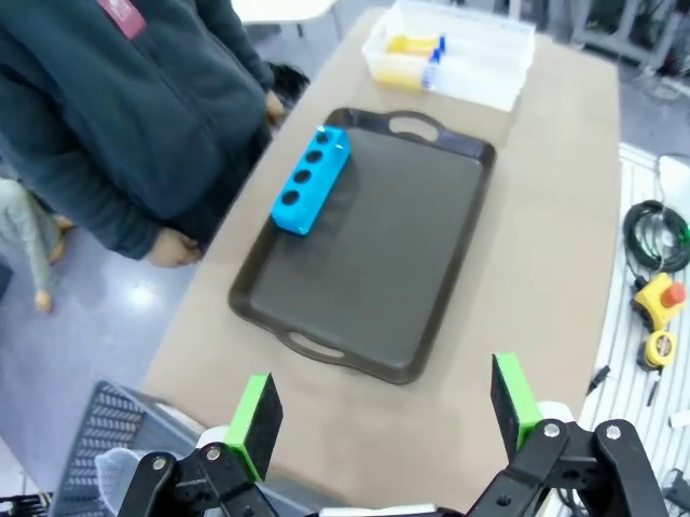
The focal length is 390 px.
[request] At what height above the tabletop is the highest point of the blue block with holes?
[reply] It reaches 6.1 cm.
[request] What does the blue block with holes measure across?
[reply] Probably around 6.2 cm.
